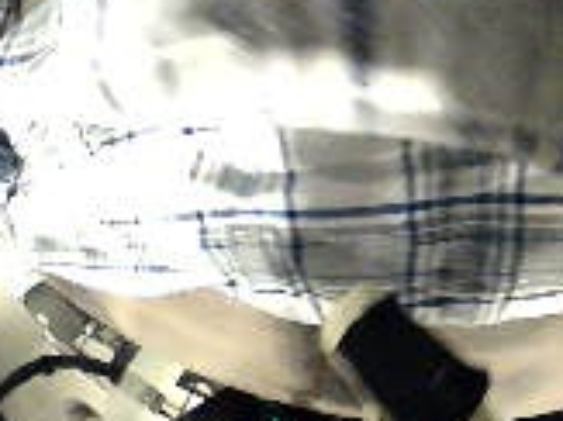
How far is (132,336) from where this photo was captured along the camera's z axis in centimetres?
34.7

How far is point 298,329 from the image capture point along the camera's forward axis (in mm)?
167

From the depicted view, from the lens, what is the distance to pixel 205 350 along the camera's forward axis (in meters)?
0.254

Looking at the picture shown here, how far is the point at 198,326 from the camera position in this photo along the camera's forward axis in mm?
221

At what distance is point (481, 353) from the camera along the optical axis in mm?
129

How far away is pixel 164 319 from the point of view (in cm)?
24.5

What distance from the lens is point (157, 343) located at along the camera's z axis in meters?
0.312

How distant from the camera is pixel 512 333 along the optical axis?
0.112 metres
